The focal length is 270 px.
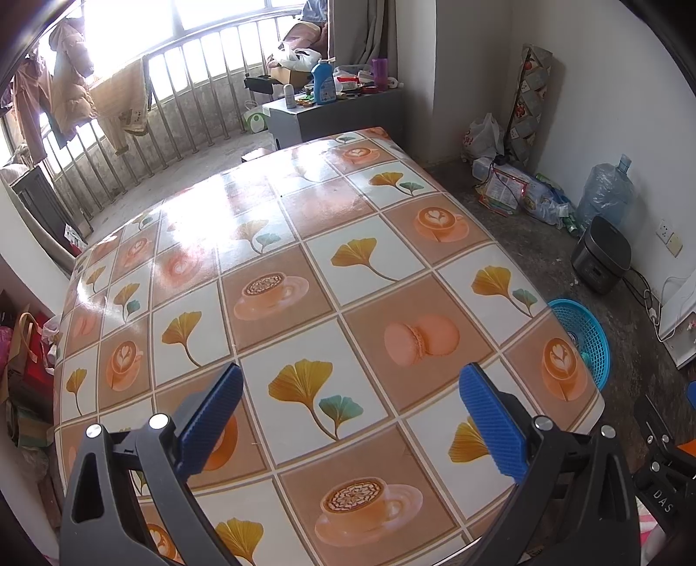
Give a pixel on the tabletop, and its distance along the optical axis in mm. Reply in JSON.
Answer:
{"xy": [304, 270], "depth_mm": 259}

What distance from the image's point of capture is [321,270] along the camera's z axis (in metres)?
0.258

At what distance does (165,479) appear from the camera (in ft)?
0.132

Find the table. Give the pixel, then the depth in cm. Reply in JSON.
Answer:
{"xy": [304, 243], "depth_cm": 28.1}

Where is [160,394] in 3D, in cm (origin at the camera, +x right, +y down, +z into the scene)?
(-17.4, 9.3, 19.0)

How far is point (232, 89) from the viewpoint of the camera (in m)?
1.519

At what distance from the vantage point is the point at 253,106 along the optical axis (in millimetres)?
1724

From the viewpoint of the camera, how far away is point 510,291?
22.3 cm

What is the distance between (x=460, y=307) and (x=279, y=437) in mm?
181

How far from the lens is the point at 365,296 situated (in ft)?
0.774

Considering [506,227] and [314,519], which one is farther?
[506,227]

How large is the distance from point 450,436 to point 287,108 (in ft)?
3.747

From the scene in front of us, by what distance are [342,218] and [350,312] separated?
0.126 metres

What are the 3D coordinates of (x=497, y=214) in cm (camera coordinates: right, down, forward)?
(64.9, -34.2, 100.2)

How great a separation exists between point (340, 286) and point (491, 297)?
0.461 feet

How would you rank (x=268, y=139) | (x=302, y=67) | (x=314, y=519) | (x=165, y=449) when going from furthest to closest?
(x=268, y=139), (x=302, y=67), (x=314, y=519), (x=165, y=449)

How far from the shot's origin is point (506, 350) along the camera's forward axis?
0.628 feet

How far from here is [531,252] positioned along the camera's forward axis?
2.859 ft

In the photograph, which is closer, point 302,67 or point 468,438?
point 468,438

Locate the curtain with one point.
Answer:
[373,31]
